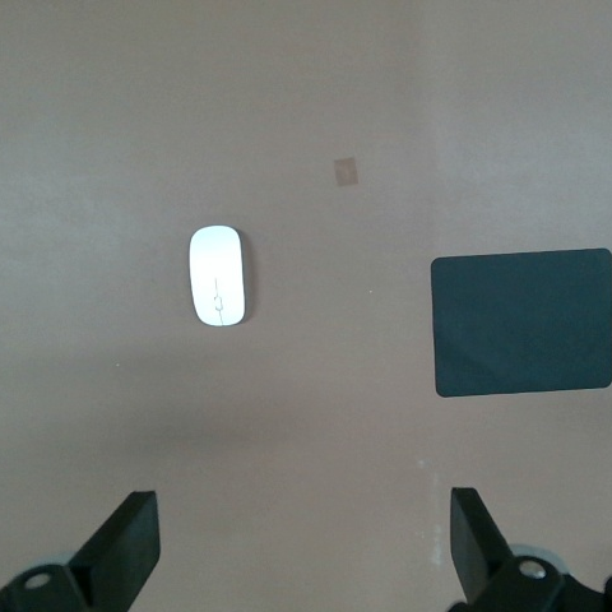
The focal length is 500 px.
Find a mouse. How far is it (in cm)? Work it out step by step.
Pixel: (216, 254)
Edge pixels: (213, 226), (220, 325)
Apparent span = √((220 - 213)² + (325 - 226)²) = 99 px
Real span ≈ 11.2 cm
Distance from the camera = focal length × real span / apparent span = 500 × 11.2 / 99 = 56.6 cm
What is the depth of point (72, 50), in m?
0.534
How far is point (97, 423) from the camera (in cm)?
58.5
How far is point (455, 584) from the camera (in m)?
0.602
